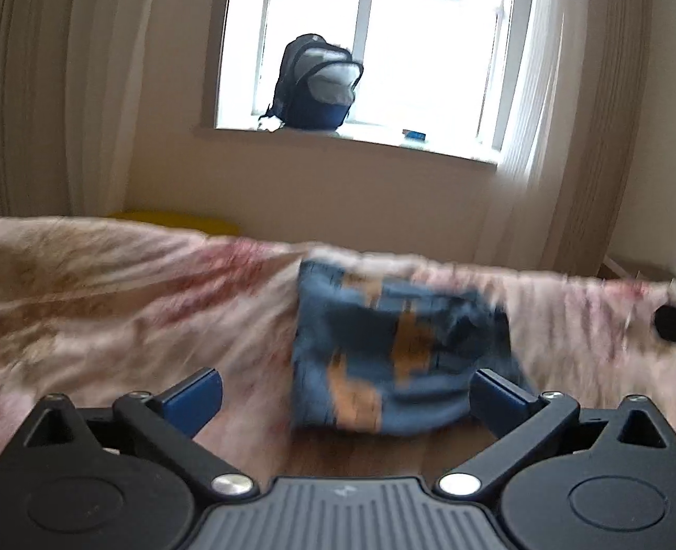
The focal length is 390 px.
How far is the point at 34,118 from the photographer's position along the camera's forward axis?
4.594ft

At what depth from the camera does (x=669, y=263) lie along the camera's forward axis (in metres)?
1.095

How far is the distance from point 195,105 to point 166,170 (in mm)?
330

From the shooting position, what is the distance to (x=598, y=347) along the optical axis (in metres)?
0.404

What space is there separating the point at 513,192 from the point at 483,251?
12.33 inches

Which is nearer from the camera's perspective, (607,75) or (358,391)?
(358,391)

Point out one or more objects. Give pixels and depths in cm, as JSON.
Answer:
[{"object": "blue pants", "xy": [395, 349], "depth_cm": 34.8}, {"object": "pink floral bedspread", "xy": [80, 292], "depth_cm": 35.7}]

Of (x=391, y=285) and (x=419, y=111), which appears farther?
(x=419, y=111)

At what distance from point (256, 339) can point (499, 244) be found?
1511 millimetres

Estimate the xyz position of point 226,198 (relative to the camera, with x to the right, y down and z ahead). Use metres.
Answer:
(-0.507, -0.344, 1.711)

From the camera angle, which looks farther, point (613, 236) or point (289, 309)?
point (613, 236)

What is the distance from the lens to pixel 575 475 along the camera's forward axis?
0.055 meters

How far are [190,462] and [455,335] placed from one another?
32.8cm

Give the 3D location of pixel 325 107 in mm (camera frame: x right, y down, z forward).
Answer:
(-53, -701, 1545)

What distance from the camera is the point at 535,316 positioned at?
44.3cm

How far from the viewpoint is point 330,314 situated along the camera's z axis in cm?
34.7

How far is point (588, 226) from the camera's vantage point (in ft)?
4.752

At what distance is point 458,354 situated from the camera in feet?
1.157
